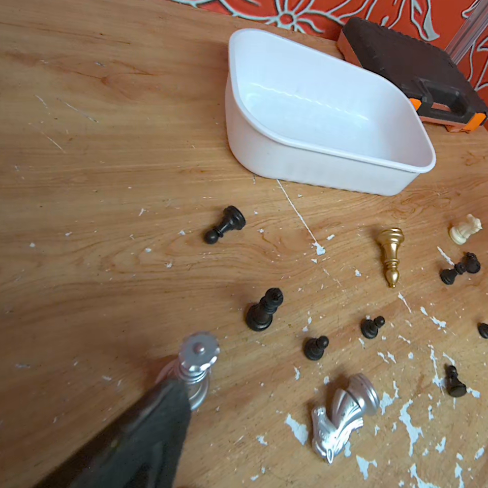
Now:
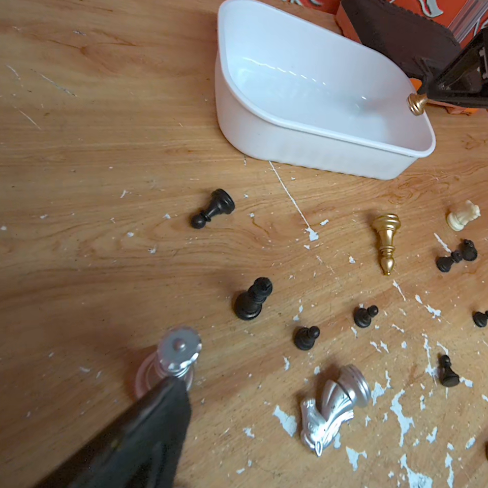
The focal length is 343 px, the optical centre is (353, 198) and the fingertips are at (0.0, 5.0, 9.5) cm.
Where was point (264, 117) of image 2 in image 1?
[273, 138]
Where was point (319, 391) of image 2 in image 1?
[329, 399]
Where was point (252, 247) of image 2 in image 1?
[262, 261]
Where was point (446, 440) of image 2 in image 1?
[455, 450]
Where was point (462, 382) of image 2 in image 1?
[469, 392]
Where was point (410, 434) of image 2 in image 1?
[419, 444]
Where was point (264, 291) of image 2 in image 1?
[275, 301]
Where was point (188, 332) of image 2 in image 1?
[207, 337]
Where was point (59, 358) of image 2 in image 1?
[83, 366]
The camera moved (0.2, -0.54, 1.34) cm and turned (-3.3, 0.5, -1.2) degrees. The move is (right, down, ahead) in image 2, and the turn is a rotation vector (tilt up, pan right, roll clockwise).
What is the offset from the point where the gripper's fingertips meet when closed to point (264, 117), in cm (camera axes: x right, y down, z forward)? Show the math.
In image 1: (273, 138)
Lens distortion: small
Corrected for the turn = (273, 138) rotated by (3.3, -0.5, 1.2) degrees = (270, 116)
Disparity in x = 270 - 264 = 6 px, too small to triangulate
Depth by eye ≈ 27.4 cm
Right of the camera ≈ -7.1 cm
Down from the camera ≈ -6.0 cm
Offset = (right, down, depth) - fingertips = (-7.1, -6.0, 27.4) - (0.0, 5.0, 9.5) = (-7.1, -11.0, 17.9) cm
If I closed now, would that point be between the fingertips? no
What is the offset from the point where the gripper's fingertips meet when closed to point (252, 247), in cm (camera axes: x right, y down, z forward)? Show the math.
In image 1: (262, 261)
Lens distortion: small
Corrected for the turn = (262, 261) rotated by (3.3, -0.5, 1.2) degrees = (259, 239)
Disparity in y = 239 - 247 = -8 px, too small to triangulate
Depth by eye ≈ 28.0 cm
Right of the camera ≈ -8.2 cm
Down from the camera ≈ 3.8 cm
Offset = (right, down, depth) - fingertips = (-8.2, 3.8, 28.0) - (0.0, 5.0, 9.5) = (-8.2, -1.2, 18.5) cm
If I closed now, would that point be between the fingertips? no
